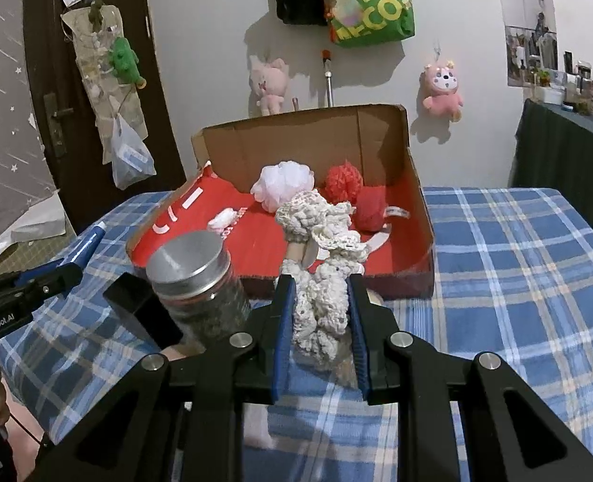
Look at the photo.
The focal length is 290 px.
[request] From the camera, how far is the surface at (133, 54)? Measure in metres. Digits only.
[reply] 0.982
[request] What's the straight distance from the surface at (421, 311) over to the surface at (133, 54)? Measure in metres. Digits only.
[reply] 1.457
[request] Could you check if the surface at (145, 195) is closer to the camera than 0.4 m? Write 1 for yes and 0 for no.
[reply] 0
[request] Does the surface at (423, 63) appear deeper in the image than the surface at (421, 311)? Write 1 for yes and 0 for no.
[reply] 1
[request] the camera and the surface at (536, 201) less than 0.8 m apart? Write 1 for yes and 0 for no.
[reply] 1
[request] Calculate the distance from the surface at (536, 201) to the surface at (423, 63). Measure in metres. Digits only.
[reply] 0.944
